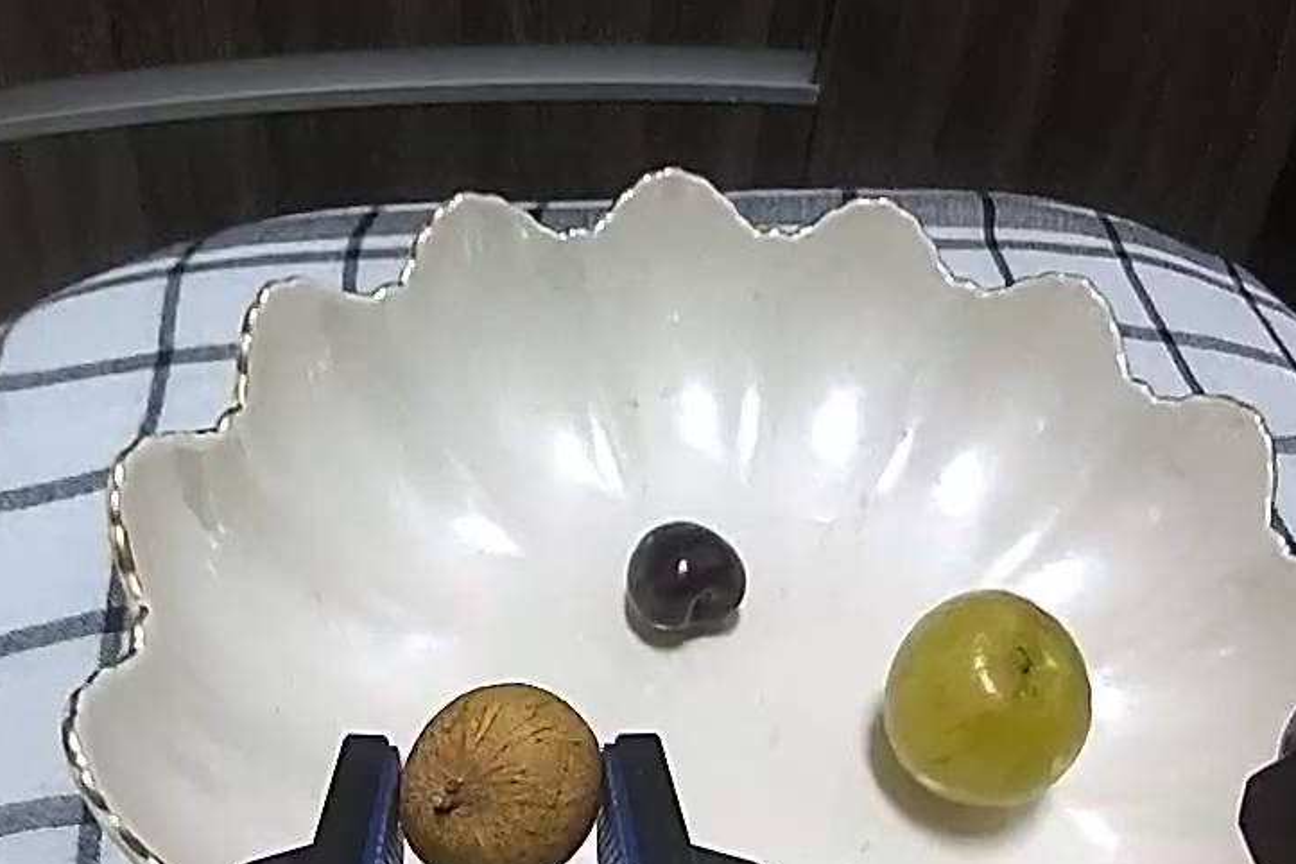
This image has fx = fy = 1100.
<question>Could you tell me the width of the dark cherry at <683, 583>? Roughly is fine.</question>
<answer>29 millimetres.</answer>
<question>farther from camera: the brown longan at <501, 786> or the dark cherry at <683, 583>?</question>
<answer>The dark cherry.</answer>
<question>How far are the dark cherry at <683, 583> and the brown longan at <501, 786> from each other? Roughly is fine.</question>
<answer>156 millimetres.</answer>
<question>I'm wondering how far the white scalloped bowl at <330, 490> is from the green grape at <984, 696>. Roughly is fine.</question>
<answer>158 millimetres.</answer>
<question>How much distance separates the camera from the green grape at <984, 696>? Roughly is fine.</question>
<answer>211 millimetres.</answer>
